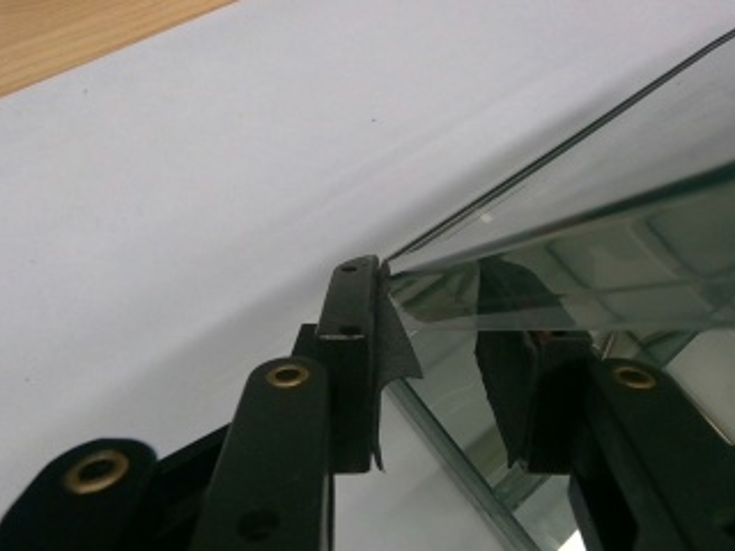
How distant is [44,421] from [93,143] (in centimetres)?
11.5

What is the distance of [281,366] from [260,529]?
0.028 m

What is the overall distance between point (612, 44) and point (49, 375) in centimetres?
30.8

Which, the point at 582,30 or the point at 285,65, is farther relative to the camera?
the point at 582,30

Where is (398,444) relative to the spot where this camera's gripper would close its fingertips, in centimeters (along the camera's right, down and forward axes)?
(-0.2, 5.3, 6.5)

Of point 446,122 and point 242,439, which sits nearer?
point 242,439

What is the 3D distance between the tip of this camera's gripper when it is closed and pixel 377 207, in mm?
109

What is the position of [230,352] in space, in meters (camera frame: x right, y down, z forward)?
(-0.050, 0.028, 0.186)

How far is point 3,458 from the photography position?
0.544ft

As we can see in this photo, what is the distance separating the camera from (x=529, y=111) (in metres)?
0.244

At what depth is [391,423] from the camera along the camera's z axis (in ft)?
0.592

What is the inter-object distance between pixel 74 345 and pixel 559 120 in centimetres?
23.3

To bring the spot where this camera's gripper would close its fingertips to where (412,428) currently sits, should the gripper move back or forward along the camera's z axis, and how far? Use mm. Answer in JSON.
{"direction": "forward", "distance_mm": 67}

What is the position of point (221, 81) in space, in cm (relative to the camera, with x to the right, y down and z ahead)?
(-6.8, -9.1, 23.5)

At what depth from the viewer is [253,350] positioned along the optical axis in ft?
0.613

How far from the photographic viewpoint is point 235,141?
22.2 centimetres

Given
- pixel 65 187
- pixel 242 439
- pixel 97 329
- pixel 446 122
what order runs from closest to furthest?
pixel 242 439, pixel 97 329, pixel 65 187, pixel 446 122

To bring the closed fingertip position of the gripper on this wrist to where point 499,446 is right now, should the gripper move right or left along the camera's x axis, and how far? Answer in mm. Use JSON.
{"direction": "right", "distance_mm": 35}

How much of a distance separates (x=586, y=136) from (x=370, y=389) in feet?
0.717

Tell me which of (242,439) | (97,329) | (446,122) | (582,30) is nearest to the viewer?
(242,439)

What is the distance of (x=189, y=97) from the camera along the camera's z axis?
22.9 cm

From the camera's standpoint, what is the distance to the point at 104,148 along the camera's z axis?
0.705 feet

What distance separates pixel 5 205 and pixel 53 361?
0.070 m

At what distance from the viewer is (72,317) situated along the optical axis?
0.186 meters

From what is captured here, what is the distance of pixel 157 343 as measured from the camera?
0.185 meters

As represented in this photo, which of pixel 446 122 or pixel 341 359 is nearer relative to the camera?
pixel 341 359

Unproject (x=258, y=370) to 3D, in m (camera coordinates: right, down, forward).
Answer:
(-0.016, 0.014, 0.074)
